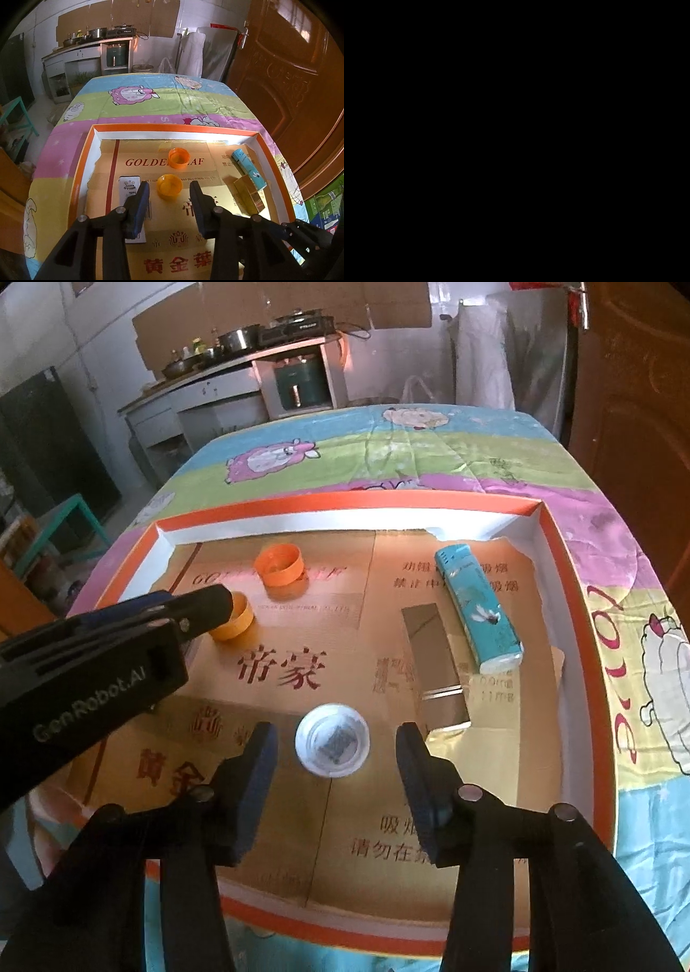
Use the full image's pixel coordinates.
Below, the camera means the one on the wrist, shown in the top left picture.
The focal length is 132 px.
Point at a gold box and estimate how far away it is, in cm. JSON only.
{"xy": [249, 195], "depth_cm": 14.7}
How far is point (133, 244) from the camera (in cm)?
11.1
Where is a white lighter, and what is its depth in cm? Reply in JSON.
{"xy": [129, 187], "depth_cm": 13.9}
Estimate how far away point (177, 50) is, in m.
1.471
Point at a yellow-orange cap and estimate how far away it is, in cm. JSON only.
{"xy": [169, 187], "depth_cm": 15.3}
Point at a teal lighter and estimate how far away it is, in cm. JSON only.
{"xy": [248, 169], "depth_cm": 18.3}
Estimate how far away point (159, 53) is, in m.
1.473
